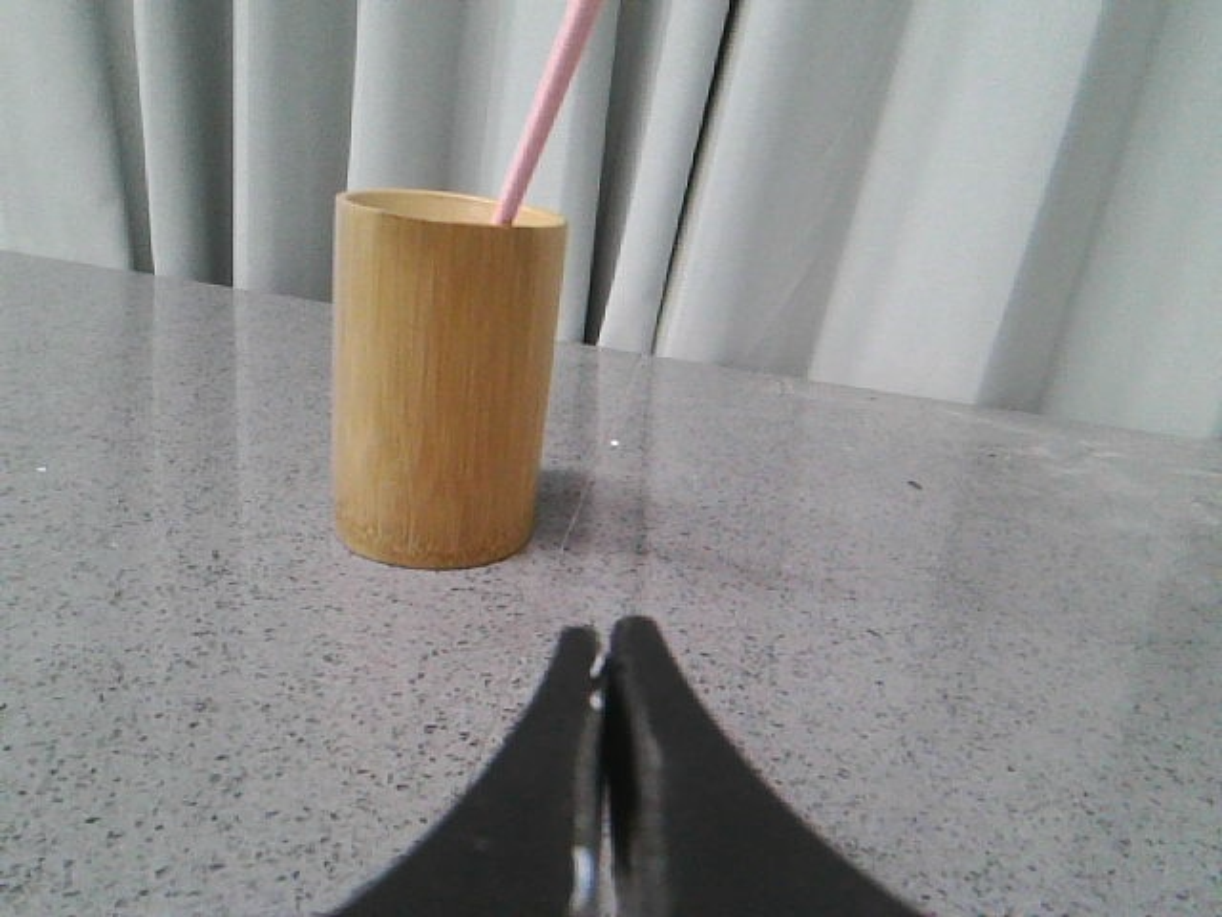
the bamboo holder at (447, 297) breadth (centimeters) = 7.8
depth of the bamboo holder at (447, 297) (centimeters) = 31.0
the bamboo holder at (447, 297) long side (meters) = 0.147
